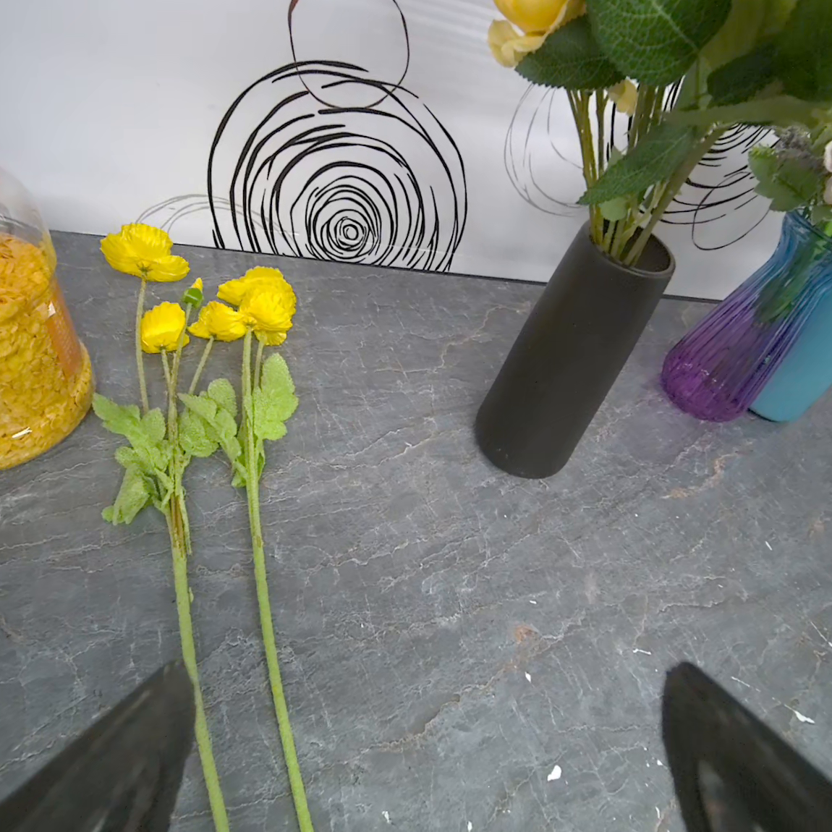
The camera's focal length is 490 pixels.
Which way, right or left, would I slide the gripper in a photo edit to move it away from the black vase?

Left

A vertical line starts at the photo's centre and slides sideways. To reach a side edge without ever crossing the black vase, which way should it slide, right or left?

Left

